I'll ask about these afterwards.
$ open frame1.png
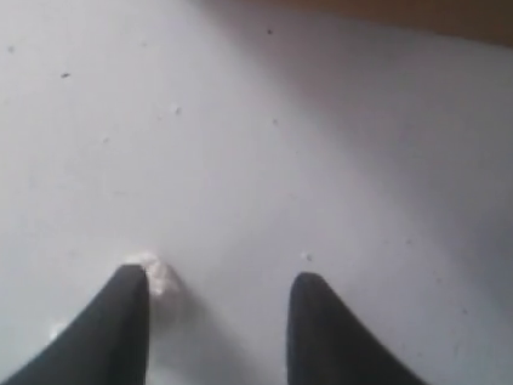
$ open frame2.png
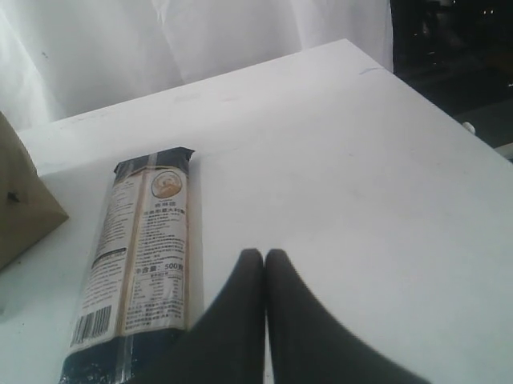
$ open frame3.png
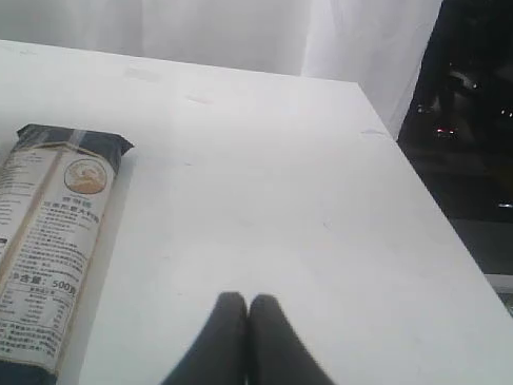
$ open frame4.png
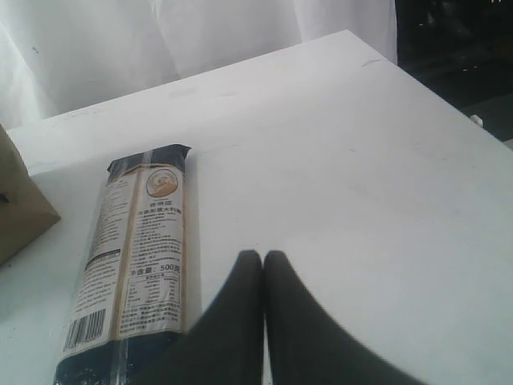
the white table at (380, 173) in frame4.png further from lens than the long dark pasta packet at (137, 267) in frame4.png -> Yes
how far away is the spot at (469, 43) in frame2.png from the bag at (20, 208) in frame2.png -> From the bag at (20, 208) in frame2.png to the spot at (469, 43) in frame2.png it is 220.2 cm.
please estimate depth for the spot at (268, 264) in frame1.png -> From the lens, the spot at (268, 264) in frame1.png is about 14.1 cm away.
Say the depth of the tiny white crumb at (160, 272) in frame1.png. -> From the lens, the tiny white crumb at (160, 272) in frame1.png is about 14.0 cm away.
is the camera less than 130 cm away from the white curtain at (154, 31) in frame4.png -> Yes
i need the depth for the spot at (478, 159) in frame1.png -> Along the camera's viewing axis, the spot at (478, 159) in frame1.png is 14.5 cm out.
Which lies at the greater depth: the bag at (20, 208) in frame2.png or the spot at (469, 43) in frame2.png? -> Comparing the bag at (20, 208) in frame2.png with the spot at (469, 43) in frame2.png, the object at greater depth is the spot at (469, 43) in frame2.png.
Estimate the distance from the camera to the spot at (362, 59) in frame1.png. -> From the lens, the spot at (362, 59) in frame1.png is about 14.6 cm away.
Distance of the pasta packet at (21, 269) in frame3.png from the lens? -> Seen from the camera, the pasta packet at (21, 269) in frame3.png lies at a depth of 31.3 cm.
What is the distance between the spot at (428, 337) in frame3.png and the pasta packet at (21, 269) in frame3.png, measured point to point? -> A straight line from the spot at (428, 337) in frame3.png to the pasta packet at (21, 269) in frame3.png would be 27.1 cm long.
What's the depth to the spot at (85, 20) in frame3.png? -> Measured from the camera, the spot at (85, 20) in frame3.png is 71.8 cm away.
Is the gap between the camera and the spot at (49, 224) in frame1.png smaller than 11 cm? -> No
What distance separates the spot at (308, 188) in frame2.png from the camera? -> Along the camera's viewing axis, the spot at (308, 188) in frame2.png is 41.3 cm out.
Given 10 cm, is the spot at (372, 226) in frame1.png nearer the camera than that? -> No
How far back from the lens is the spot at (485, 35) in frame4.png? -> Measured from the camera, the spot at (485, 35) in frame4.png is 198.0 cm away.
